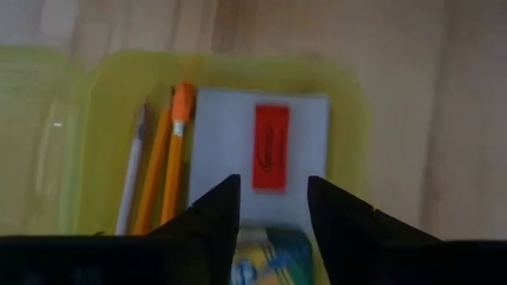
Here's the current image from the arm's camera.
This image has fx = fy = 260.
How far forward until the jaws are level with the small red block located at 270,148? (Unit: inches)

1.5

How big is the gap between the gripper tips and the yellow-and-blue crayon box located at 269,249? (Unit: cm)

4.1

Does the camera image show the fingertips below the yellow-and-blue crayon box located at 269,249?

no

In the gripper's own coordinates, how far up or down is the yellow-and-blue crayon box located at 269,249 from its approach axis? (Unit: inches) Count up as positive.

-1.6

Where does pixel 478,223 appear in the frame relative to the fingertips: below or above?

below

